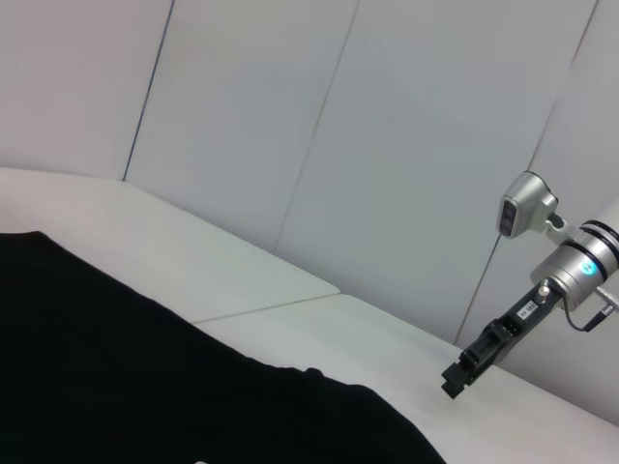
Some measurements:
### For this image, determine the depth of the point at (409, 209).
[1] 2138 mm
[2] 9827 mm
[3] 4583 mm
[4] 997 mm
4

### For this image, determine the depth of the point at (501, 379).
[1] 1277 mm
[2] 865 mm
2

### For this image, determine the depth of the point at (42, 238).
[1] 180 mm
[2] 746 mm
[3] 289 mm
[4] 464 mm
2

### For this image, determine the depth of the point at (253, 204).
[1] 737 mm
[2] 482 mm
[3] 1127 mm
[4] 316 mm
3

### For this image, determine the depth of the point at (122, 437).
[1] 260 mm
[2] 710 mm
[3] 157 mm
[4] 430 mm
4

